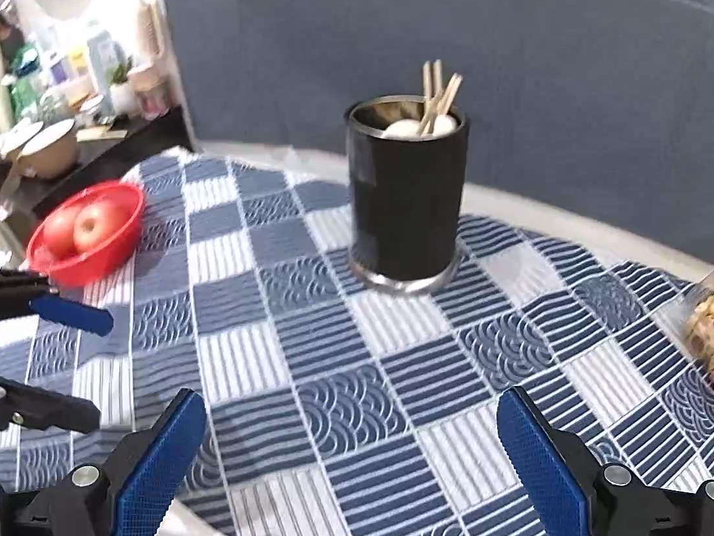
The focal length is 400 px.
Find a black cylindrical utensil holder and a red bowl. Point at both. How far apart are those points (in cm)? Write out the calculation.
Black cylindrical utensil holder: pixel (406, 181), depth ≈ 30.7 cm
Red bowl: pixel (81, 270), depth ≈ 38.6 cm
Gap across the image ≈ 35.6 cm
Depth gap = 38.6 − 30.7 = 7.9 cm
Distance = √(gap across the image² + depth gap²) = √(35.6² + 7.9²) = 36.5 cm
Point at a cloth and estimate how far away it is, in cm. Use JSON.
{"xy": [352, 443], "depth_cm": 28.2}
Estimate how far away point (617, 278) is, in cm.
38.2
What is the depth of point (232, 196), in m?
0.53
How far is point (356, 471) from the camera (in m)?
0.27
